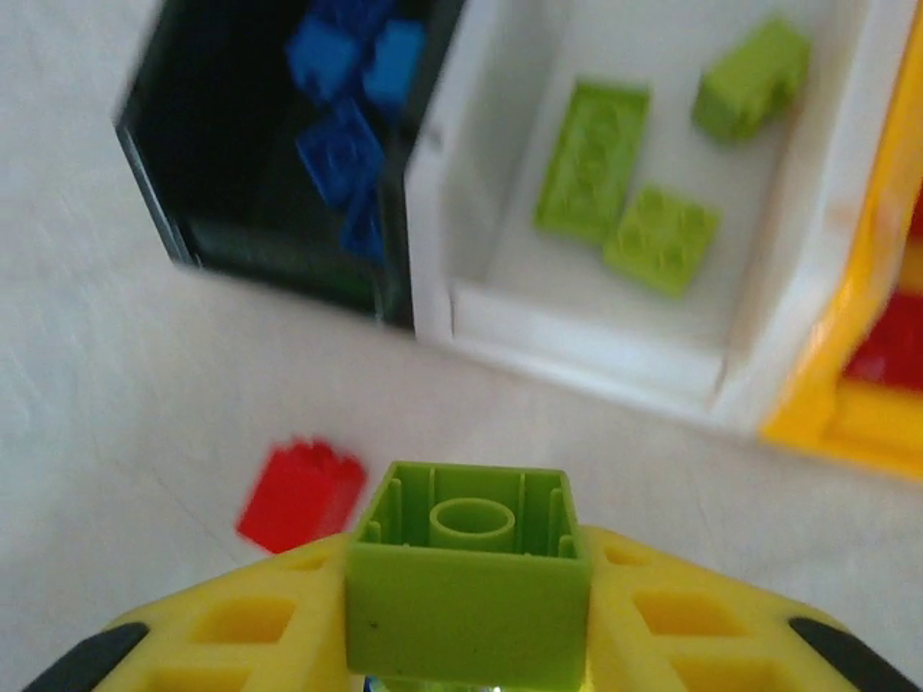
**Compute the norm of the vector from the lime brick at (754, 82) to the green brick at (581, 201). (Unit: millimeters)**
Just about 71 mm.

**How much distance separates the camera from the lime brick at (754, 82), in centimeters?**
Looks like 20.0 cm.

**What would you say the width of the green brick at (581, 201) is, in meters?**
Best guess: 0.032 m.

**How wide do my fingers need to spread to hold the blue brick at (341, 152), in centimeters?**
Maybe 3.2 cm.

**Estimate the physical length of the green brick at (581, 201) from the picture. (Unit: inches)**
2.5 in.

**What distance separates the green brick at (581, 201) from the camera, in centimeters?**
Maybe 22.5 cm.

